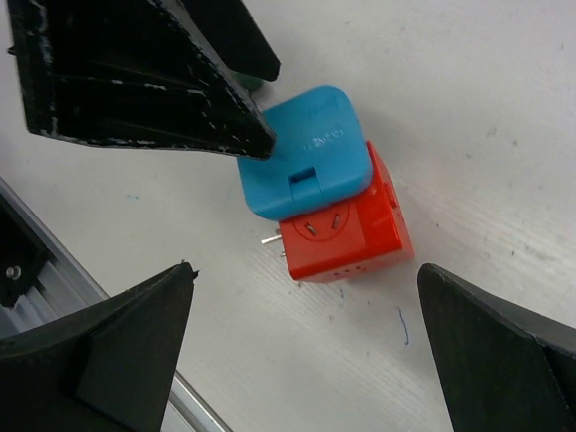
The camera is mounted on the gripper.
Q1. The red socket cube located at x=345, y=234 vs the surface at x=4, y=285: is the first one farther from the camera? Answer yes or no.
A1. no

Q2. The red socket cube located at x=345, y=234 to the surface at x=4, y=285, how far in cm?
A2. 37.8 cm

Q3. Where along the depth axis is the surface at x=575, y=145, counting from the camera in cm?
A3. 21.9 cm

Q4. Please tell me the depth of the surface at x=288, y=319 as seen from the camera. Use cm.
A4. 27.6 cm

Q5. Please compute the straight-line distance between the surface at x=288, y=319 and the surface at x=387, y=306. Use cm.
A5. 7.1 cm

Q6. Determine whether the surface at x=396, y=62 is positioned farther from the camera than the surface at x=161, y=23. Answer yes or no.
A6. yes

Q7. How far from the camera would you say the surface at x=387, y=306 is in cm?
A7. 24.8 cm

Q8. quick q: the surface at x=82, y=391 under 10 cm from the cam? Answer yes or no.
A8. yes

